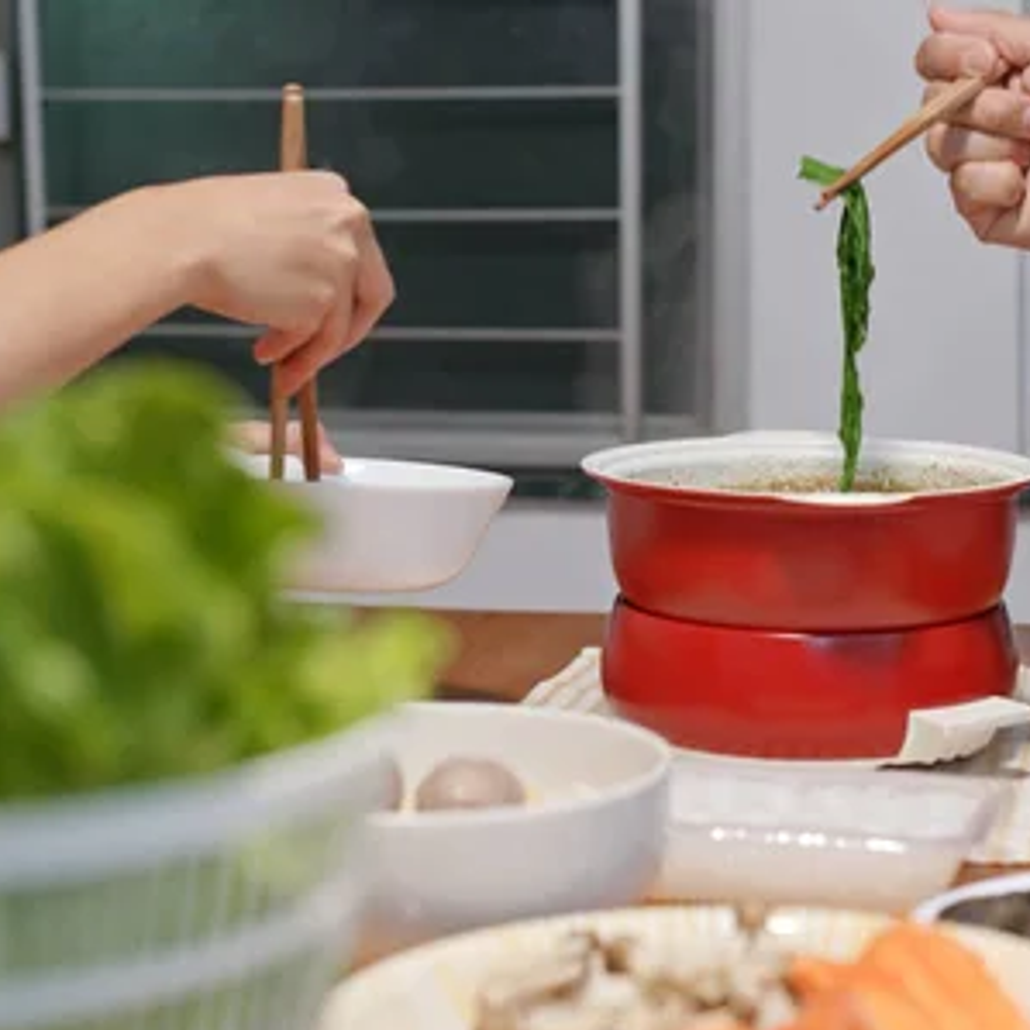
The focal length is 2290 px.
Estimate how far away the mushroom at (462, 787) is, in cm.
96.6
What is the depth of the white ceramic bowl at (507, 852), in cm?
91.4
